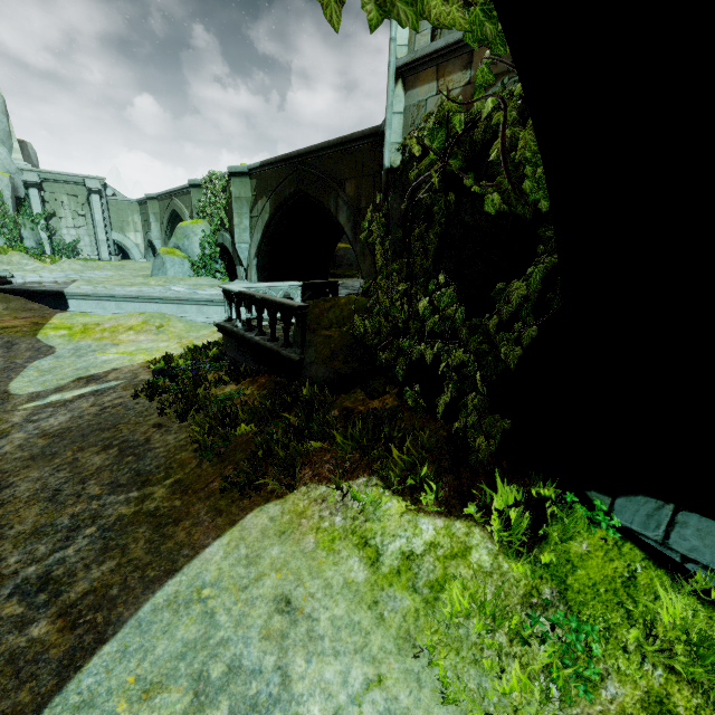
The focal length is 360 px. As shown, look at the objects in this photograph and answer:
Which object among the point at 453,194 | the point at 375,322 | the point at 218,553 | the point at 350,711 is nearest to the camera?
the point at 350,711

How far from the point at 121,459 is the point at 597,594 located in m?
5.94

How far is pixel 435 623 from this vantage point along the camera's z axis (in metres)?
3.02

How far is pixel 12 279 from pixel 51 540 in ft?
58.9

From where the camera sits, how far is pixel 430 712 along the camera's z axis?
2.57 metres

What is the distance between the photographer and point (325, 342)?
6.36 metres

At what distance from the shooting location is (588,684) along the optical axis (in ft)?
8.73

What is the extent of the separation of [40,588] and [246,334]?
5.43m

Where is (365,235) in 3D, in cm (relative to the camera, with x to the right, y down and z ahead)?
(14, -209, 611)

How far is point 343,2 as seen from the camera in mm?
1895

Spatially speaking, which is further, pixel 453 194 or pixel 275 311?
pixel 275 311

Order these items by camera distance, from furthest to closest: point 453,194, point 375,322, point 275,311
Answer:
point 275,311 > point 375,322 > point 453,194

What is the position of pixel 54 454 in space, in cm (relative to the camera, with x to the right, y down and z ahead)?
(-469, 149, 552)

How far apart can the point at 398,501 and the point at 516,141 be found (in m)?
3.51

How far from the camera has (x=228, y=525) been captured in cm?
389

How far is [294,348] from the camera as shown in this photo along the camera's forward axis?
7141mm

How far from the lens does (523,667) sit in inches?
109

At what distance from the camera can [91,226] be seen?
2739 centimetres

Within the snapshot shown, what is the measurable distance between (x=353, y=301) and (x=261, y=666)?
19.1 ft

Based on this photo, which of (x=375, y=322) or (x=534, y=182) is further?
(x=375, y=322)

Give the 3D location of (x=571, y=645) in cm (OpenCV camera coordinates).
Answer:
(160, 216, 268)

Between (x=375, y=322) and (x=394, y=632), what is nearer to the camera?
(x=394, y=632)

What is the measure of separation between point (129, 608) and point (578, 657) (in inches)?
142
